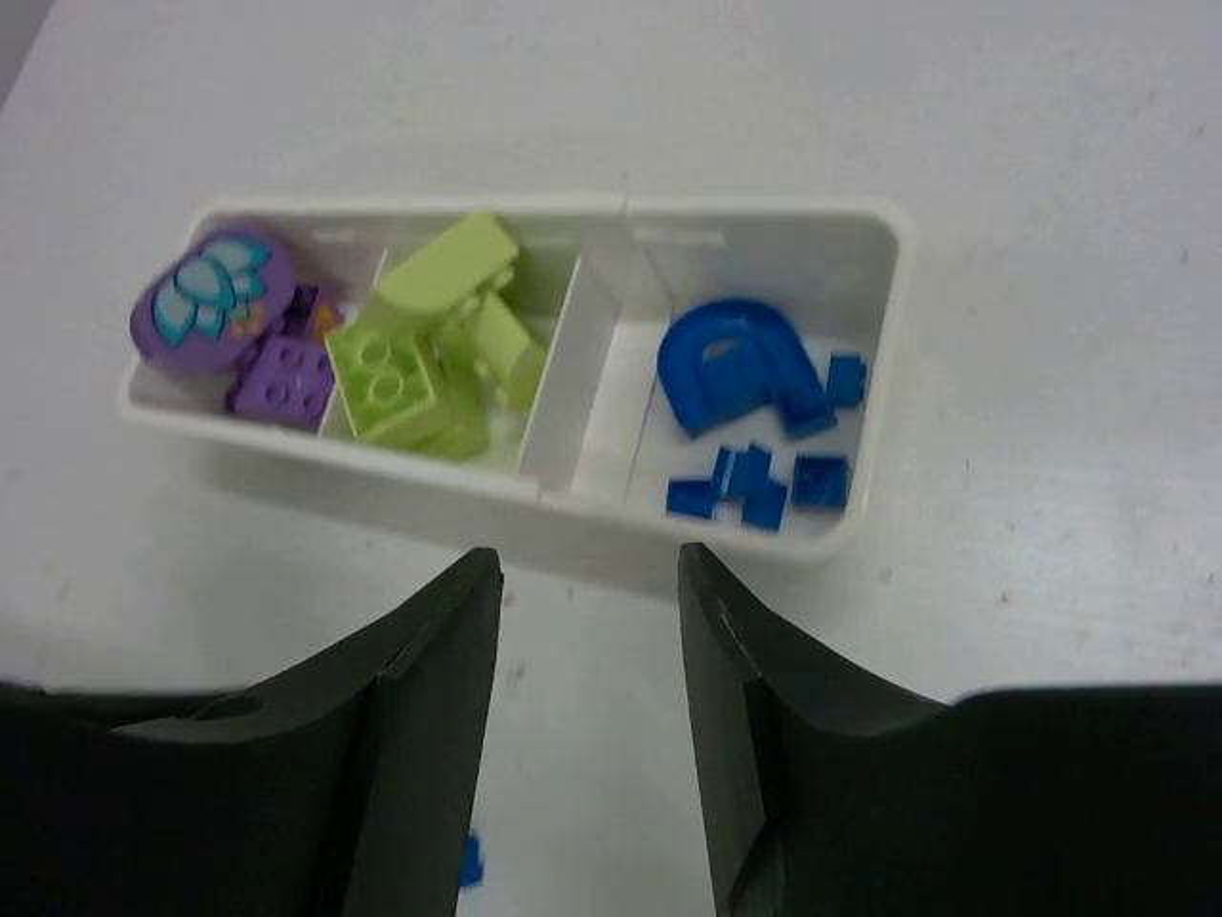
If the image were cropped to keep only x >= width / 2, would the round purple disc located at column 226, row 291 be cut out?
Yes

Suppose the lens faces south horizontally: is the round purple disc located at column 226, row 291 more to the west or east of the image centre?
East

